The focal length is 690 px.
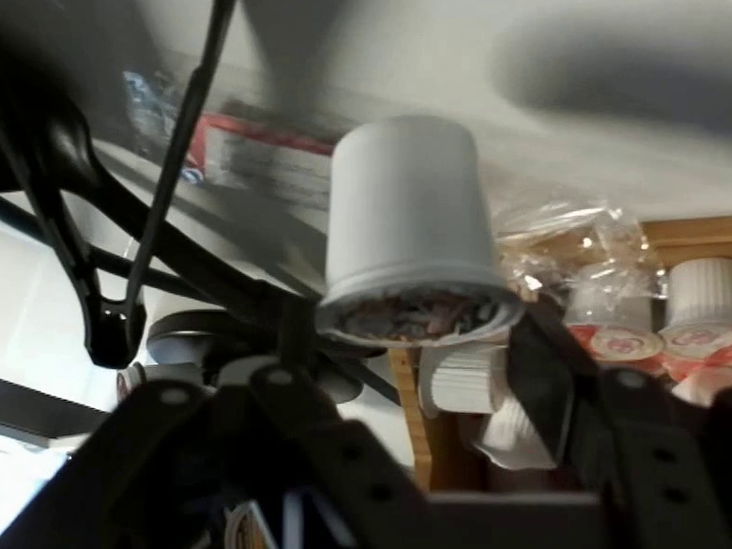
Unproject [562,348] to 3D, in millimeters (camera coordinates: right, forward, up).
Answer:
(39, 145, -15)

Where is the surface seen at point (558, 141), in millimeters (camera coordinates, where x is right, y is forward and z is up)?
(58, 216, 40)

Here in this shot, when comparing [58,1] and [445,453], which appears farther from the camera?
[445,453]

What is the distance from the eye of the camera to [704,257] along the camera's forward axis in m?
0.247

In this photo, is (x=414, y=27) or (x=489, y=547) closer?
(x=489, y=547)

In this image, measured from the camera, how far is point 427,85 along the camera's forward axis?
7.92 inches

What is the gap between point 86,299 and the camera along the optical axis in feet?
0.914

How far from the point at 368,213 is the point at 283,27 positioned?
0.060 metres

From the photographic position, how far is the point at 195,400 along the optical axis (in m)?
0.113

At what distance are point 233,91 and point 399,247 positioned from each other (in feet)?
0.292

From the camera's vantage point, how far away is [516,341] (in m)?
0.168

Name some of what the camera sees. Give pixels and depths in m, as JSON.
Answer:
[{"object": "white coffee pod", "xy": [408, 201], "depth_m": 0.169}]

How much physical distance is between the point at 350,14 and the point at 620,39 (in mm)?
67

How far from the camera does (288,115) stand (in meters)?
0.222

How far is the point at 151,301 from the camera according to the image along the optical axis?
15.28 inches

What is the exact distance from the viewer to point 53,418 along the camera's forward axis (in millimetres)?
1009

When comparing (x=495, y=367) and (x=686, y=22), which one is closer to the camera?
(x=686, y=22)
